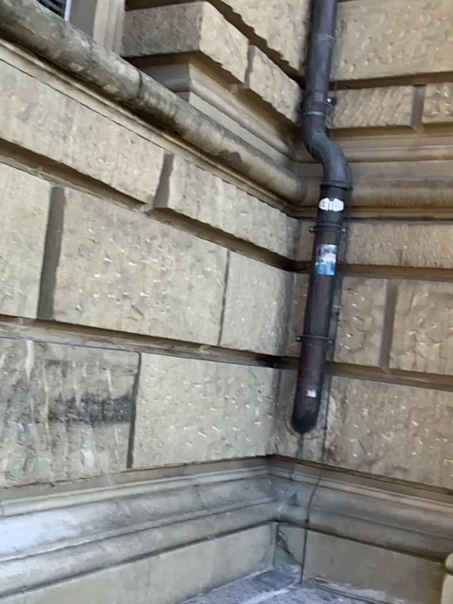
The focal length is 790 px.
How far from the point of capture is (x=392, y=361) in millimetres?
3895

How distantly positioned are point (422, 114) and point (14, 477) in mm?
2760

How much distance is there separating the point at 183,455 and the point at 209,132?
1.35 m

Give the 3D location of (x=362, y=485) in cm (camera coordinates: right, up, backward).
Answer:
(67, -90, -392)

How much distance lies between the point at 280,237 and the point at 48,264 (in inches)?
66.6

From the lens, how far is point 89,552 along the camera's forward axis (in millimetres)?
2637

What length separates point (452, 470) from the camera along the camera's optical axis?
3.66 m

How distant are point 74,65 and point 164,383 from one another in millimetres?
1269

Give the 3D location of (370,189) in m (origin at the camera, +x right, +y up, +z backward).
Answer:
(0.74, 0.58, -4.07)

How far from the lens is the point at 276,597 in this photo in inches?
136

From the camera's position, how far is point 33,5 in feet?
7.57

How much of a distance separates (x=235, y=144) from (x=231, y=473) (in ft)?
5.00

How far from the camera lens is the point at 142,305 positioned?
2942 mm

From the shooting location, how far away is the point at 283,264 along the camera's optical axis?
400 centimetres

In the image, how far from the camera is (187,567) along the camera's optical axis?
3177mm

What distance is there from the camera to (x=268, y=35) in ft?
12.8

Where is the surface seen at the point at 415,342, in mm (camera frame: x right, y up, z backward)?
(907, -195, -3832)
